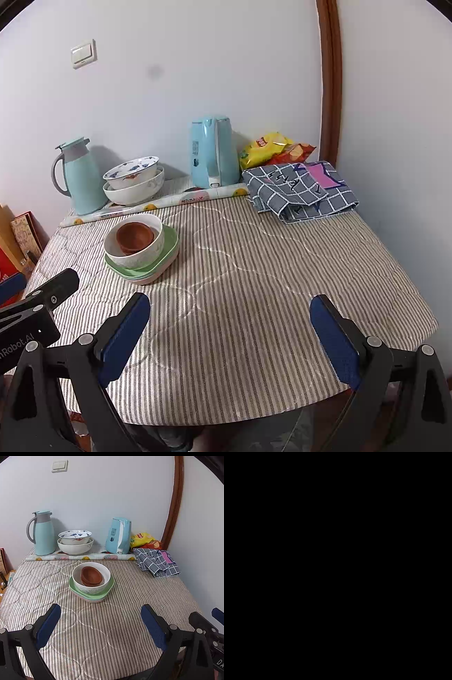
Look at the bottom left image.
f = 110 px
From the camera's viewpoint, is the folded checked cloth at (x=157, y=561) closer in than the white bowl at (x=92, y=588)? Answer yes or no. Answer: No
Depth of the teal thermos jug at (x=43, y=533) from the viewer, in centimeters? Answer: Approximately 42.5 cm
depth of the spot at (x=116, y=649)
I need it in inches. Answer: Approximately 8.4 in
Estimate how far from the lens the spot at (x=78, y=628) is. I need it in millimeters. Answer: Approximately 244 mm
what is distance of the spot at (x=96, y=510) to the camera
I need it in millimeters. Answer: Approximately 562 mm
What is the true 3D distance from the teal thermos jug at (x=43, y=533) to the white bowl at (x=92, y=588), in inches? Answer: Approximately 15.4 in
